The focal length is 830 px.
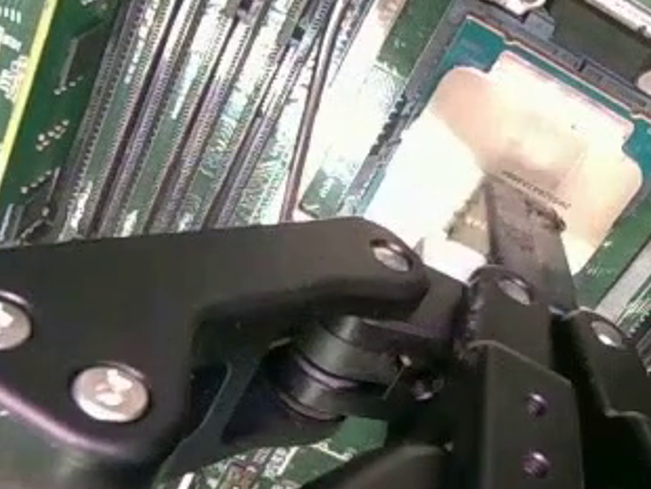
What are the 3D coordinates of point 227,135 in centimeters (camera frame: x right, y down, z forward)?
(-1.8, -2.1, 16.8)

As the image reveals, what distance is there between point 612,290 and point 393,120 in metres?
0.059

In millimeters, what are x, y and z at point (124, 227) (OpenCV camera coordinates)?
(-41, -3, 182)

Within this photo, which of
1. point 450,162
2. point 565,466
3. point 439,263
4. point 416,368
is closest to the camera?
point 565,466

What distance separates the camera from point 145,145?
172 mm

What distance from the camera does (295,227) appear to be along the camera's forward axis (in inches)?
4.29

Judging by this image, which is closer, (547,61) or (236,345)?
(236,345)

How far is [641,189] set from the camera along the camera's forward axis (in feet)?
0.509

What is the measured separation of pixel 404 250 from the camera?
115mm

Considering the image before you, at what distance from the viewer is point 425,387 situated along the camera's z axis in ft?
0.373

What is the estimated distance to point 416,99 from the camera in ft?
0.509

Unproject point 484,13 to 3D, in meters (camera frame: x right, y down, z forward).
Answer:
(0.028, -0.041, 0.147)

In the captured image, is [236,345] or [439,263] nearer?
[236,345]

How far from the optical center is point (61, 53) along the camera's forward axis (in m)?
0.141

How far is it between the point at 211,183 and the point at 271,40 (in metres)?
0.033

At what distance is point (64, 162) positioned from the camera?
6.76 inches

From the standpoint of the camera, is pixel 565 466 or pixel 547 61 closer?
pixel 565 466

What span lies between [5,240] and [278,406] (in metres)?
0.077

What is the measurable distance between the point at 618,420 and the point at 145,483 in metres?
0.058

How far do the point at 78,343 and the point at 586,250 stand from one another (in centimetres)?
11.2

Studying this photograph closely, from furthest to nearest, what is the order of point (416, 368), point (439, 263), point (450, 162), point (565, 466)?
point (450, 162), point (439, 263), point (416, 368), point (565, 466)

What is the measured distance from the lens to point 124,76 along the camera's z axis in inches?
6.50

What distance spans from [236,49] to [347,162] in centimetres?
3.0
